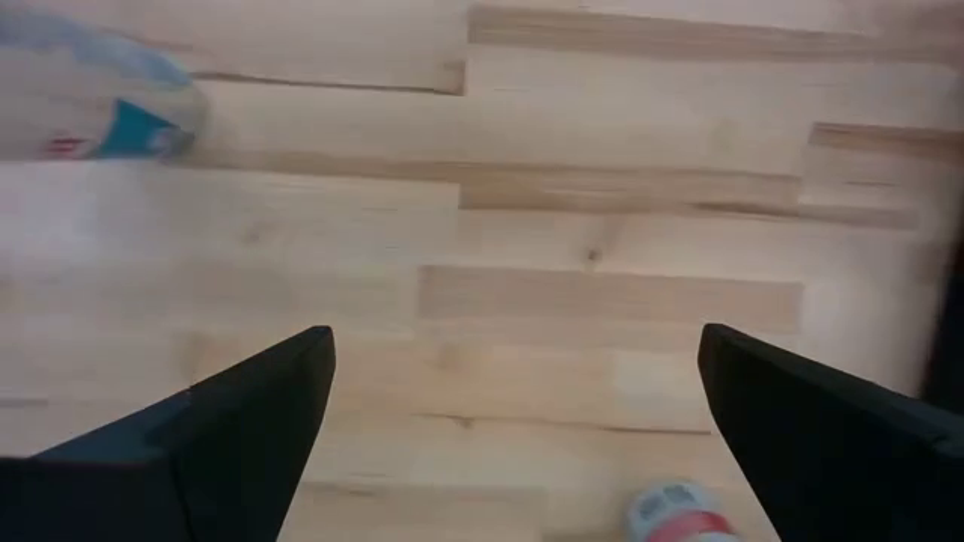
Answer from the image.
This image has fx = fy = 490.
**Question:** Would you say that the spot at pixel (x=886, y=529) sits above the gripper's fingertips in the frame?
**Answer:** no

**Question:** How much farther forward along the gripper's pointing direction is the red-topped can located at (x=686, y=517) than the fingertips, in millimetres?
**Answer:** 114

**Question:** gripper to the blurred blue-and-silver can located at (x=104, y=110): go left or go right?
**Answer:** left

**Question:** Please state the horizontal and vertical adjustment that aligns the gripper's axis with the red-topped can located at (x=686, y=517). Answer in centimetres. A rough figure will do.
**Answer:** 11 right and 17 down

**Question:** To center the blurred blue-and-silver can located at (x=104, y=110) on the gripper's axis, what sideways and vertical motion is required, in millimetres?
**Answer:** 197 left and 44 up

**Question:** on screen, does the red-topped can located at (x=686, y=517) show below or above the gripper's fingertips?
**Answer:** below

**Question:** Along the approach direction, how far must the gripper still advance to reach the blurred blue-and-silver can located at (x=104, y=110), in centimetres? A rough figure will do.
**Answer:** 16

